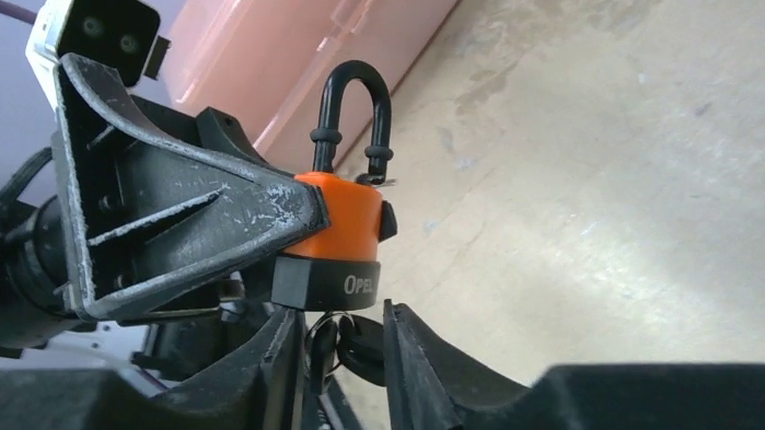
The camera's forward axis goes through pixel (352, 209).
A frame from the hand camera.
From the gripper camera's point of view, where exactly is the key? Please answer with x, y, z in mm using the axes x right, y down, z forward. [-1, 47, 161]
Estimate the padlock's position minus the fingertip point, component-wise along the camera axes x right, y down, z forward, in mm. [0, -19, 3]
